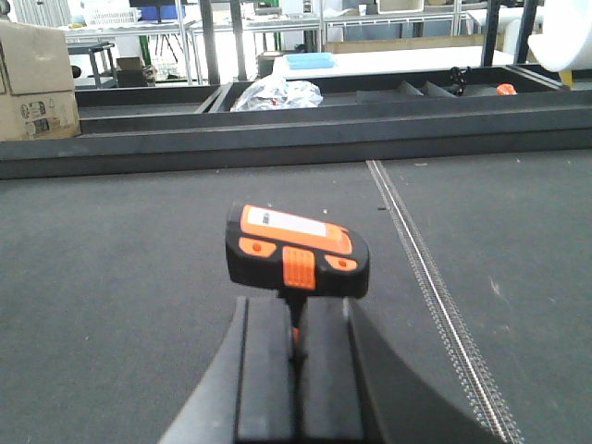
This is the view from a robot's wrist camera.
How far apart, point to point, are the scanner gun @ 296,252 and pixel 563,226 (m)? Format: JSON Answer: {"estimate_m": 0.492}
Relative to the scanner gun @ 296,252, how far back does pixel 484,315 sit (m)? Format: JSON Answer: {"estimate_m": 0.181}
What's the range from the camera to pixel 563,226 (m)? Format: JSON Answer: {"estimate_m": 0.625}
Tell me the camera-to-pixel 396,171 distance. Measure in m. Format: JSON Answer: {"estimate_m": 0.830}
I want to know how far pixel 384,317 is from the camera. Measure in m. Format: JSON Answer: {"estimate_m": 0.484}
